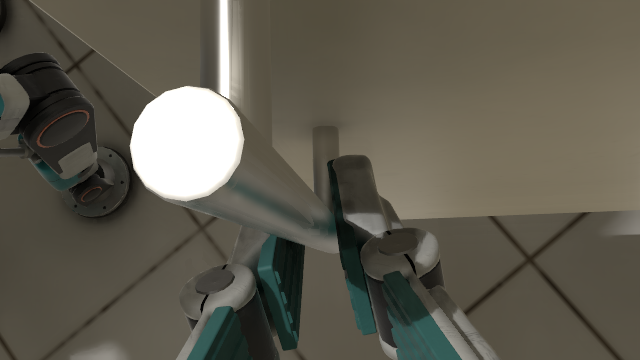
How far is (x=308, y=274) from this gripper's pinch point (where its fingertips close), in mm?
585

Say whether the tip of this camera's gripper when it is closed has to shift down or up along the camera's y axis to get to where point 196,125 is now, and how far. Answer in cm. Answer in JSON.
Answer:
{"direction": "up", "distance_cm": 1.8}

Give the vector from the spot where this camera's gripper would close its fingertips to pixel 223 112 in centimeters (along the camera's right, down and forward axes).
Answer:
(-0.9, -1.9, -11.5)

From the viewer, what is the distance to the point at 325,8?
0.114 meters

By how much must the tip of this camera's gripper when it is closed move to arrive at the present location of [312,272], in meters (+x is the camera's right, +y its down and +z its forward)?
(-0.009, 0.106, 0.575)

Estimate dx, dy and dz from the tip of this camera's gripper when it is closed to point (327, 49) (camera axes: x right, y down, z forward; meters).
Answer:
(0.003, -0.043, -0.037)

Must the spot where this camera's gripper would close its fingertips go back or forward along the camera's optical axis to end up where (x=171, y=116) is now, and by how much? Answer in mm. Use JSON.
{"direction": "back", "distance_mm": 115}

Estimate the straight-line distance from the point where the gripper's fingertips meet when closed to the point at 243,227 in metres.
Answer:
0.027

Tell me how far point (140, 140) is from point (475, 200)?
1.350ft

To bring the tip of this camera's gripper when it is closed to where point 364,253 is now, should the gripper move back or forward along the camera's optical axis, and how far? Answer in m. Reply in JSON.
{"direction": "back", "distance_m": 0.047}

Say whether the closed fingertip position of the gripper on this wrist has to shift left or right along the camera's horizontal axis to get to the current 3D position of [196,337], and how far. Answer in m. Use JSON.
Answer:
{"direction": "left", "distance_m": 0.023}

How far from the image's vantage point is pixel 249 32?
7.5cm

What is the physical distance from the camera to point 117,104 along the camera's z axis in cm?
81.2

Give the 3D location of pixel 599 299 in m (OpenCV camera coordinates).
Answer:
(0.338, 0.144, 0.704)

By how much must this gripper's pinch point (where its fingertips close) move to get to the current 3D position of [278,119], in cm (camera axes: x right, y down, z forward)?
(-1.3, -3.3, 2.3)

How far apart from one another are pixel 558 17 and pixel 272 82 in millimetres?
72

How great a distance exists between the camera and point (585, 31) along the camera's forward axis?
0.129 meters

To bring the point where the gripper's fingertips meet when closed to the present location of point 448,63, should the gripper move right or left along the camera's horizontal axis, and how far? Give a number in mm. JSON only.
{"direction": "right", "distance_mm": 33}

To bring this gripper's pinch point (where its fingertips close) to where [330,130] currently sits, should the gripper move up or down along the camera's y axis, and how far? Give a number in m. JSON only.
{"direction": "up", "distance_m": 0.030}

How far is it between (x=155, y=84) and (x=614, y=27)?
112mm
